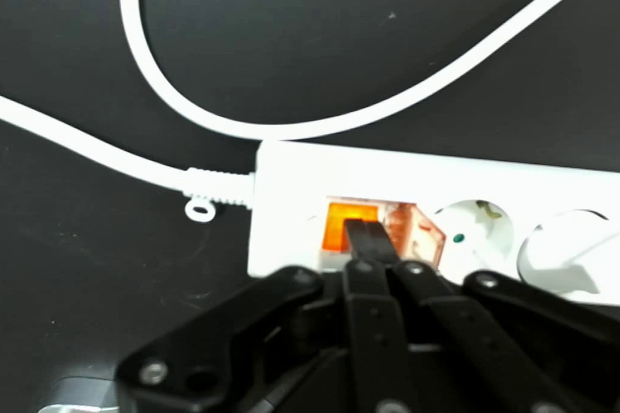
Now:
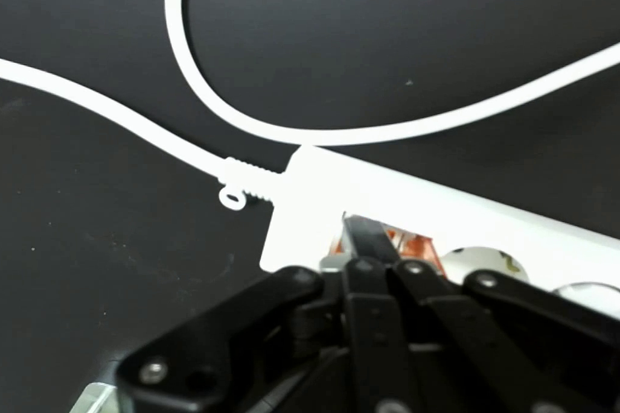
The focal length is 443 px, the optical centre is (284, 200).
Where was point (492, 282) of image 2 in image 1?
on the gripper
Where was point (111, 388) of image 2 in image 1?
on the gripper
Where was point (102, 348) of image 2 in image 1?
[53, 365]
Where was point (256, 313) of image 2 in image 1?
on the gripper
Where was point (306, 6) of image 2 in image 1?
out of view
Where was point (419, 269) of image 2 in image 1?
on the gripper
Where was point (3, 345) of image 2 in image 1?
out of view
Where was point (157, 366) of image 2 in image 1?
on the gripper
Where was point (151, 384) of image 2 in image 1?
on the gripper
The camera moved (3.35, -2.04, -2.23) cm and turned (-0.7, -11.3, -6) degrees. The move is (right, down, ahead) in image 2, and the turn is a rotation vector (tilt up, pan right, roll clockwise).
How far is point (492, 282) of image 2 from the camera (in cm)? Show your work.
Same point in image 1: it moves with the camera, so can't triangulate
Depth ≈ 11.9 cm
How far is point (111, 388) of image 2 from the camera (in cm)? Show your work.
Same point in image 1: it moves with the camera, so can't triangulate
Depth ≈ 7.9 cm
